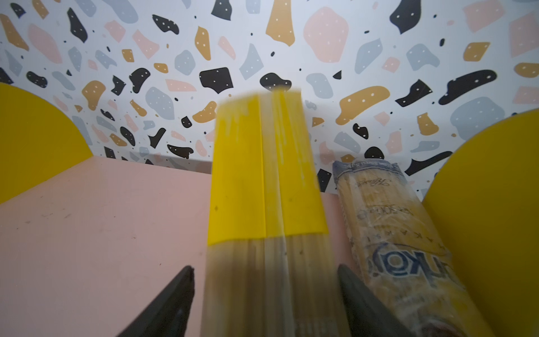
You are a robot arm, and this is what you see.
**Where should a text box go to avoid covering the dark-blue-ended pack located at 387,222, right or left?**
left

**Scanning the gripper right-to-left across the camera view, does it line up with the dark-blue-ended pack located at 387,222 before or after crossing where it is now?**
before

